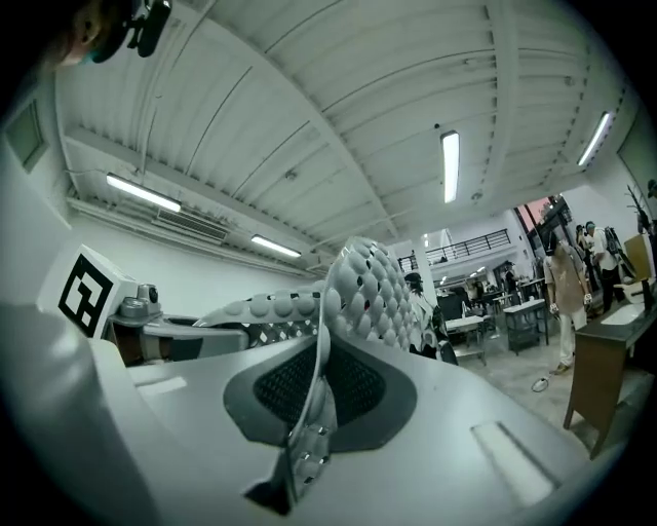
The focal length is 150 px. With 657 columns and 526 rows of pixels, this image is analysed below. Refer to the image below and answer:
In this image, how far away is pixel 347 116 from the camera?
3.695ft

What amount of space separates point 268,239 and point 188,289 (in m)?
1.88

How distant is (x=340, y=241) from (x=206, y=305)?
125.66 inches

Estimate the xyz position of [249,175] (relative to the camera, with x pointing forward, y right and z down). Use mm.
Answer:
(1663, -953, -1063)

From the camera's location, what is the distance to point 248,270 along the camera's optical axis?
359.0 cm

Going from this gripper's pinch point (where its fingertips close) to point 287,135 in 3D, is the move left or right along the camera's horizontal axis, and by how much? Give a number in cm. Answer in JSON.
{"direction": "left", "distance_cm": 38.1}

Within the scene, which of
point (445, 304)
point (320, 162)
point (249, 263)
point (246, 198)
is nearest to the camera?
point (320, 162)

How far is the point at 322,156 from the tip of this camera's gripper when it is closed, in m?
1.89

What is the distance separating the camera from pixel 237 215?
2.08 metres

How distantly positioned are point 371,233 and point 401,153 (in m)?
1.92

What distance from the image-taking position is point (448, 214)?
2620 millimetres

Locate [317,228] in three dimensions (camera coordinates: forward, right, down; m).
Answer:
(2.994, -0.184, -0.637)

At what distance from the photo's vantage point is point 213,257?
289.4cm

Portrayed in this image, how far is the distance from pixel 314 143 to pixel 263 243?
1886 millimetres

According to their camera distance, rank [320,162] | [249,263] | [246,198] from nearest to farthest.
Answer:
[320,162] → [246,198] → [249,263]

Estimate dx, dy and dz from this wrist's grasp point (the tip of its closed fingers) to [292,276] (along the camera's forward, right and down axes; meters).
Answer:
(4.638, -1.084, 0.438)

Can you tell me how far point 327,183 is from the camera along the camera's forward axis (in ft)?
6.35

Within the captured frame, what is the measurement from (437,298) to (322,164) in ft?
10.14

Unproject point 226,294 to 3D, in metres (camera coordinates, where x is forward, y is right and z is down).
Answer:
(2.992, -2.186, 0.722)

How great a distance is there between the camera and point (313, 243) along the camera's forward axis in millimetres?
3331

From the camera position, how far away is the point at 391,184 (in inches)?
77.55

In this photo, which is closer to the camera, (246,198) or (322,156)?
(322,156)

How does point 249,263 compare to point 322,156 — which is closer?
point 322,156

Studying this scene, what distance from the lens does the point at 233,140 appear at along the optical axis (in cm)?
120.1

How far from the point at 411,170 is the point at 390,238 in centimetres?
169.6

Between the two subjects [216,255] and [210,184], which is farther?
[216,255]

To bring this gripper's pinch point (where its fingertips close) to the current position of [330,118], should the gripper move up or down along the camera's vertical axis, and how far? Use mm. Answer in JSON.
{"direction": "up", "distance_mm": 1374}
